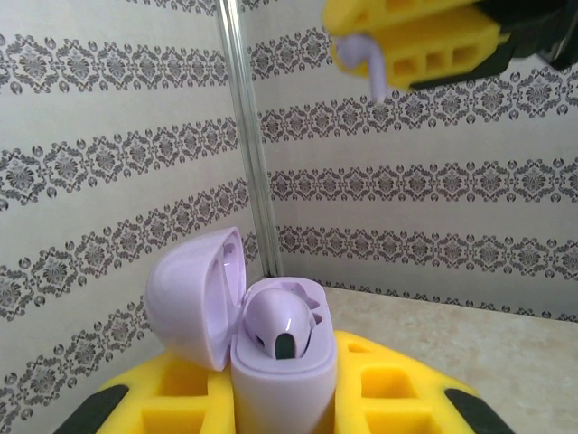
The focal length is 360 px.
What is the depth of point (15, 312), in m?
0.447
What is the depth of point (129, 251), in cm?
58.2
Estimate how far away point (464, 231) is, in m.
0.640
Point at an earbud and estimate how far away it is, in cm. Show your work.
Location: (358, 49)
Endpoints: (345, 36), (387, 86)
Apparent size = sqrt((387 - 345)**2 + (86 - 36)**2) = 65 px
Physical size ~ 2.6 cm
Depth = focal length * physical size / apparent size = 360 * 2.6 / 65 = 14.4 cm
